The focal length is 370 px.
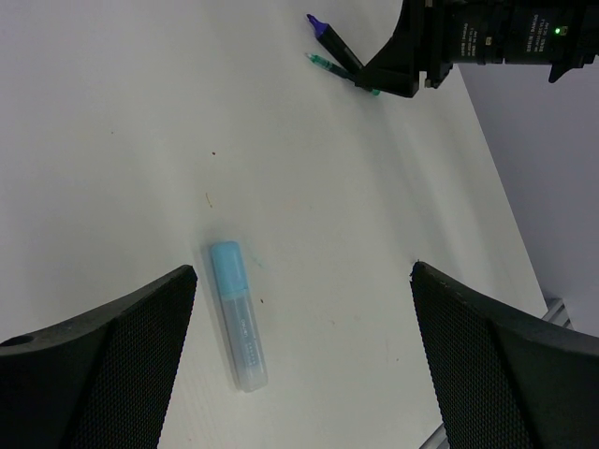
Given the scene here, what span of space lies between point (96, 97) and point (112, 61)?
0.037 meters

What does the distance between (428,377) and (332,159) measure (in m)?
0.275

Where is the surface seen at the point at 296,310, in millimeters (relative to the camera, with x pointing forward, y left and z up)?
(338, 8, -77)

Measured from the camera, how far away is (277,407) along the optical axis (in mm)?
303

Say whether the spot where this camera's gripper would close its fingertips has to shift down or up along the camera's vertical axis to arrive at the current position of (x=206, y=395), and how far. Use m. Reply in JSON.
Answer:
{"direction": "down", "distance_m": 0.107}

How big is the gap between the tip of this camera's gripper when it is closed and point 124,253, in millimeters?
170

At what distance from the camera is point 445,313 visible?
0.115 meters

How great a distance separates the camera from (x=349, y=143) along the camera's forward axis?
44.2cm

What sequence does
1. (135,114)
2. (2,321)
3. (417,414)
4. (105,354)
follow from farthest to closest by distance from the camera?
(417,414) → (135,114) → (2,321) → (105,354)

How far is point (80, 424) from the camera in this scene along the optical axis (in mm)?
76

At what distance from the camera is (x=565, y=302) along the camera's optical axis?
2.300 feet

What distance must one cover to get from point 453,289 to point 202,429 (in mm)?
229

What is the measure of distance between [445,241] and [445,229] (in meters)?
0.020

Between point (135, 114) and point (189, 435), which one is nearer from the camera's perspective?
point (189, 435)

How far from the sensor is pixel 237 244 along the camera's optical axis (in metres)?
0.303

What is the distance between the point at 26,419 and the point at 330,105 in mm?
424

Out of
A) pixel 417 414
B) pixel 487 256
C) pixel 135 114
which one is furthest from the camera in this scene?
pixel 487 256

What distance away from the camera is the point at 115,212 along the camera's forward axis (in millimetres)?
265

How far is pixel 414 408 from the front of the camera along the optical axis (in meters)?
0.398

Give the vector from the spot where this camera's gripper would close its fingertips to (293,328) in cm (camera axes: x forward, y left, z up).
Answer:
(18.1, 0.9, -7.4)

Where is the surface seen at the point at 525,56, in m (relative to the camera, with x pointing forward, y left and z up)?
(0.332, -0.202, 0.155)

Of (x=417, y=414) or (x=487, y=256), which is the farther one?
(x=487, y=256)

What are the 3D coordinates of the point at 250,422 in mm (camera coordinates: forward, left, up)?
(286, 43, -154)

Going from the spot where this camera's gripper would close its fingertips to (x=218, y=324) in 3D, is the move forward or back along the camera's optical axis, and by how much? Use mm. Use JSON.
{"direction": "forward", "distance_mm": 141}

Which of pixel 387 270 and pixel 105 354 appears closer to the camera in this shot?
pixel 105 354

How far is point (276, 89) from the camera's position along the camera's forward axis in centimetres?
39.2

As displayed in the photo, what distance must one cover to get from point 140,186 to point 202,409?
0.568ft
